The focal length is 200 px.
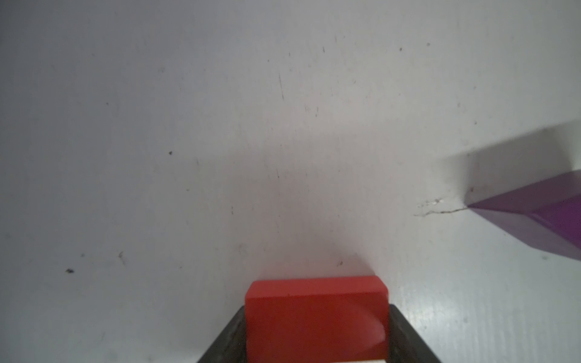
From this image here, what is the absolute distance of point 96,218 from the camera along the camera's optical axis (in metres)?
0.094

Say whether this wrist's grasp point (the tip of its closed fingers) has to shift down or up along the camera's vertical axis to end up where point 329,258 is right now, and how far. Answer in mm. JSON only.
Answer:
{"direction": "up", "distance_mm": 20}

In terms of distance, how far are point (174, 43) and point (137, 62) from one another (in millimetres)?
19

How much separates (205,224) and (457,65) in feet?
0.449

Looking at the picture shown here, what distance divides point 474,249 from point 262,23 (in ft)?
0.461

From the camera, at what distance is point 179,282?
0.314ft

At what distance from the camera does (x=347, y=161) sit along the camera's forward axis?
0.314 feet

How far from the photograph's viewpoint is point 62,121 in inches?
3.66

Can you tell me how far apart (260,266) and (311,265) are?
0.95 inches

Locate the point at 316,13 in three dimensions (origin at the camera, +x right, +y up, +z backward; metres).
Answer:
(0.006, 0.076, -0.093)

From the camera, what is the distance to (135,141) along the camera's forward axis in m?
0.094

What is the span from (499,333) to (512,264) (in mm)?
33

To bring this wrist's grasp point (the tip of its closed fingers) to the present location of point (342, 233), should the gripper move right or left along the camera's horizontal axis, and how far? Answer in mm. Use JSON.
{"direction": "right", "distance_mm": 19}

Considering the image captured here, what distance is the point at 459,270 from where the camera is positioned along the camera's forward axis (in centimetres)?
9.7

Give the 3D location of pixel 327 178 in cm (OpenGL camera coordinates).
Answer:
(1.2, 0.5, -9.6)

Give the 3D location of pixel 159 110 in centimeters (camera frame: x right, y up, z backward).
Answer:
(-6.6, 3.5, -9.4)

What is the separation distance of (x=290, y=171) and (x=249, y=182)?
2.0 centimetres

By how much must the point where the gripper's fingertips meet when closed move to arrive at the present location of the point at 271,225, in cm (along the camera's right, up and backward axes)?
(-1.5, 3.5, -0.1)

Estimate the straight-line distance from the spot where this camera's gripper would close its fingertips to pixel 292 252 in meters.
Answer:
0.023

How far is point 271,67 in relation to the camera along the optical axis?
0.094 metres

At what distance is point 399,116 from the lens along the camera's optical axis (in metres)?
0.095

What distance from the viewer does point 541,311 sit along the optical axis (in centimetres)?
9.9
